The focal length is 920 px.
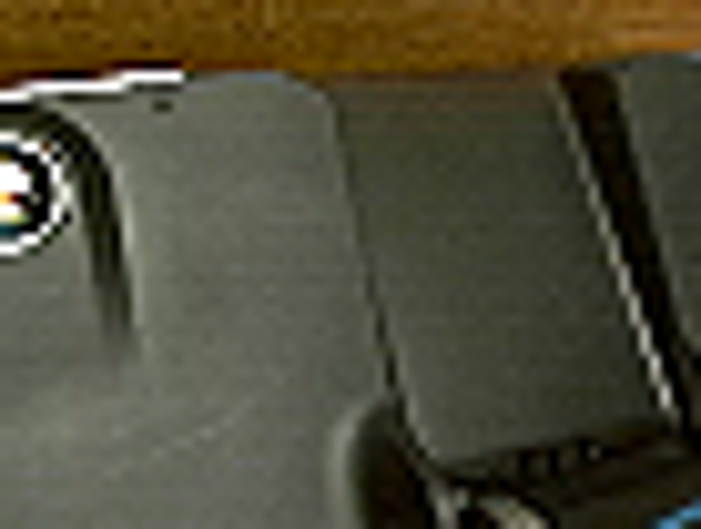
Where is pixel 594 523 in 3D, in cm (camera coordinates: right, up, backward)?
(10.8, -11.4, -40.1)

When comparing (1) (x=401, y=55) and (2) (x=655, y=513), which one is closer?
(2) (x=655, y=513)

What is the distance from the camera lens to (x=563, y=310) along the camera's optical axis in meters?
0.55

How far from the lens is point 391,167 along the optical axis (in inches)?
21.80

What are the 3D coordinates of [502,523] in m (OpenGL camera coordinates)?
(0.068, -0.115, -0.406)

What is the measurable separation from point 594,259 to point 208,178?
0.810 ft

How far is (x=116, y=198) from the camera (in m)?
0.46

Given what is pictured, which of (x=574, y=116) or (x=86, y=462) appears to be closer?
(x=86, y=462)

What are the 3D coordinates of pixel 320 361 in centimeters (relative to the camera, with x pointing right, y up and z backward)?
(-1.5, -4.9, -46.5)

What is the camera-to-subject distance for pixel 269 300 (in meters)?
0.47

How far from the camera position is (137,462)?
0.43 m

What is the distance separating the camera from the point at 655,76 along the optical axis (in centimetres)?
58.1

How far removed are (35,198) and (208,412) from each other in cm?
12.8

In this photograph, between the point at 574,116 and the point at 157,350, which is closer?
the point at 157,350

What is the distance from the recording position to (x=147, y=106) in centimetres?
47.4

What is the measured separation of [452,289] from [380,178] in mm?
79

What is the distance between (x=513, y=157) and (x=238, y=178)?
191 millimetres

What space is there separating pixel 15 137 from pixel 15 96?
0.083ft

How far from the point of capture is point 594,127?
0.59 meters

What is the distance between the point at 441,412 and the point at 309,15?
0.28 meters

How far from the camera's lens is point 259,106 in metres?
0.49
